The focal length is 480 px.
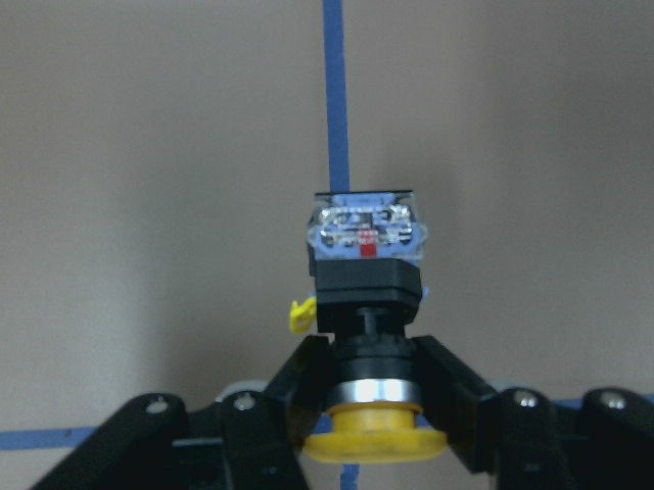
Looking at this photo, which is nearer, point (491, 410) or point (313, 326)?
point (491, 410)

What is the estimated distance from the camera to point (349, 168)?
0.24 meters

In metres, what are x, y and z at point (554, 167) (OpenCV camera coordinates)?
(0.112, -0.039, 0.244)

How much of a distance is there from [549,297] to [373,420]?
0.15m

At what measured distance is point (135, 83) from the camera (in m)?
0.24

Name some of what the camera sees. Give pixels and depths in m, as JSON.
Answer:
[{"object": "button", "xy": [367, 270], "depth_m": 0.143}]

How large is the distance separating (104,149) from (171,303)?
0.08 metres

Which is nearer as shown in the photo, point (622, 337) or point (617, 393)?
point (617, 393)

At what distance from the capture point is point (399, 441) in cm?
12.3

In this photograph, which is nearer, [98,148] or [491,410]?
[491,410]

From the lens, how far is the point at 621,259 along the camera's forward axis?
0.806 feet

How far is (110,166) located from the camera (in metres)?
0.24

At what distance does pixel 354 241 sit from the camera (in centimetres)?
14.8

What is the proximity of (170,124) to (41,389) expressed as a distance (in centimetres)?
14.8

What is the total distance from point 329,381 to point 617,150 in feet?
0.66

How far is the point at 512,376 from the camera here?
0.24 meters

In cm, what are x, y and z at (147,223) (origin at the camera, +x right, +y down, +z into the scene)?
(-9.4, -1.0, 23.9)

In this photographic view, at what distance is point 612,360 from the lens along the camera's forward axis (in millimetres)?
247
